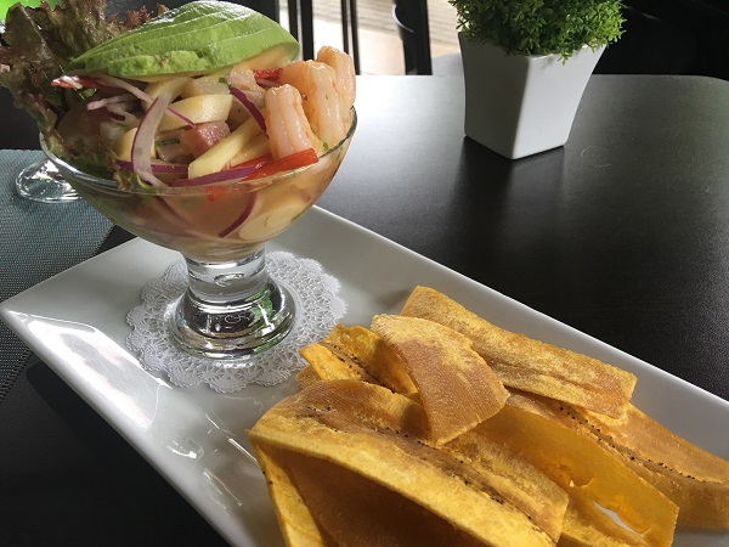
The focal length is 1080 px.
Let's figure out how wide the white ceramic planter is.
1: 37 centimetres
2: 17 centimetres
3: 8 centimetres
3: 8 centimetres
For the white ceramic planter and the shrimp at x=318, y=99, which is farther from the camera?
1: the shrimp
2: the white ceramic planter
2: the white ceramic planter
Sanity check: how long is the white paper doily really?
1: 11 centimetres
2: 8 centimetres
1: 11 centimetres
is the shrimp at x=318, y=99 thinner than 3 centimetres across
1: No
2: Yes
2: Yes
